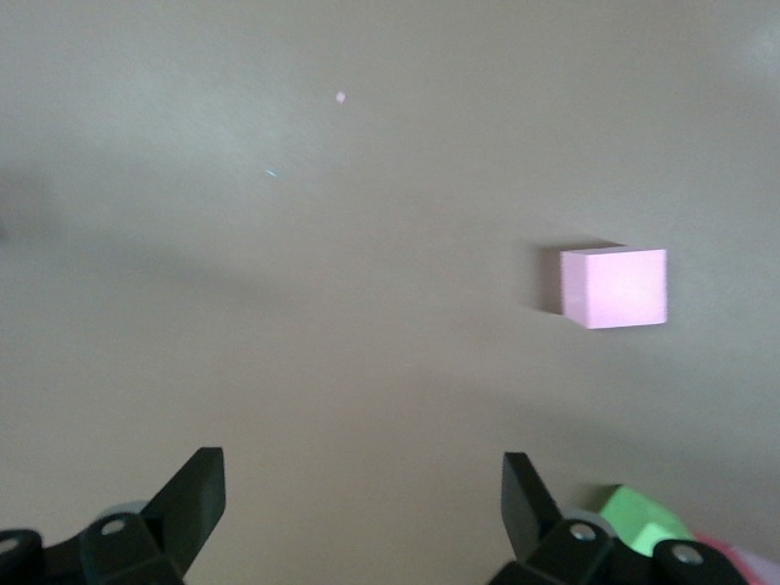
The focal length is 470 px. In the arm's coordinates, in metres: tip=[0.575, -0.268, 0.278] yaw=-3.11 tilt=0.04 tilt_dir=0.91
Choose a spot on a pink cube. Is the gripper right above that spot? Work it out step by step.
Pink cube: at (613, 287)
Going straight down, the gripper lands at: (391, 327)
Offset right in the picture ≈ 0.178 m
Offset up in the picture ≈ 0.041 m
Picture right, in the arm's axes = (cos(yaw), sin(yaw)) = (cos(-3.11), sin(-3.11)) = (-1.000, -0.032)
Picture up, in the arm's axes = (-sin(yaw), cos(yaw)) = (0.032, -1.000)
Move = offset right × picture right + offset up × picture up = 0.178 × (-1.000, -0.032) + 0.041 × (0.032, -1.000) = (-0.177, -0.047) m
Goal = tip + move = (0.575, -0.268) + (-0.177, -0.047) = (0.398, -0.315) m
Length of the move = √((-0.177)² + (-0.047)²) = 0.183 m
Lined up (within 0.02 m)? 0.183 ≥ 0.02, so no
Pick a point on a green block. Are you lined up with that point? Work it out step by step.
Green block: at (640, 521)
Going straight down, the gripper lands at: (391, 327)
Offset right in the picture ≈ 0.219 m
Offset up in the picture ≈ -0.170 m
Picture right, in the arm's axes = (cos(yaw), sin(yaw)) = (cos(-3.11), sin(-3.11)) = (-1.000, -0.032)
Picture up, in the arm's axes = (-sin(yaw), cos(yaw)) = (0.032, -1.000)
Move = offset right × picture right + offset up × picture up = 0.219 × (-1.000, -0.032) + (-0.170) × (0.032, -1.000) = (-0.224, 0.163) m
Goal = tip + move = (0.575, -0.268) + (-0.224, 0.163) = (0.351, -0.105) m
Length of the move = √((-0.224)² + 0.163²) = 0.277 m
Lined up (within 0.02 m)? 0.277 ≥ 0.02, so no
